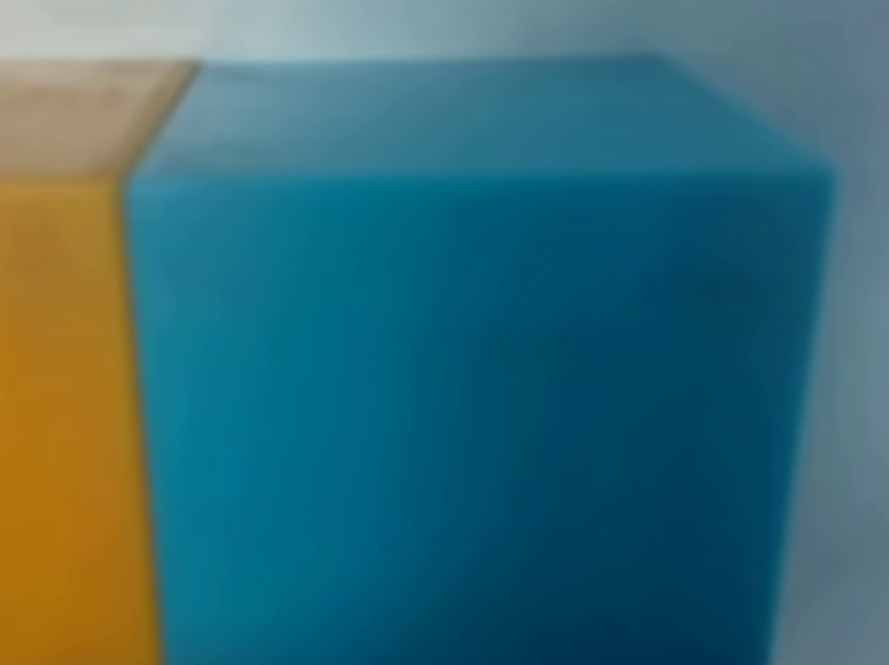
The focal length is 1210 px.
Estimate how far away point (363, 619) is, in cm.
8.2
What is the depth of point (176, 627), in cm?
8.2
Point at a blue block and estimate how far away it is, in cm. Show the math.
Pixel: (472, 321)
Edge pixels: (147, 409), (802, 398)
Span in the image = √((802 - 147)² + (409 - 398)²) = 655 px
Actual span ≈ 4.2 cm
Depth = focal length × actual span / span in the image = 1210 × 4.2 / 655 = 7.8 cm
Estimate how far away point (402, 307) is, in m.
0.074
